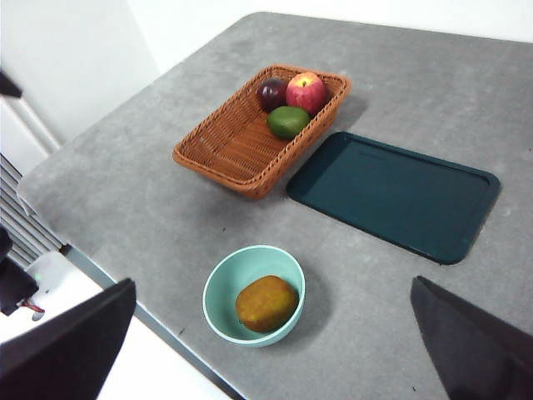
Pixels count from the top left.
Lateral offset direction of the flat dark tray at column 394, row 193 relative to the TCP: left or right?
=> right
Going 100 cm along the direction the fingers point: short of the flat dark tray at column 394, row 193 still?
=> no
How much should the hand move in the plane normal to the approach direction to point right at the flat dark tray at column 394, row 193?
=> 17.3 cm right and 11.5 cm down
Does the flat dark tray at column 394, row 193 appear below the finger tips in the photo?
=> no
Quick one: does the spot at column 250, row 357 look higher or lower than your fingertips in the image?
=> lower
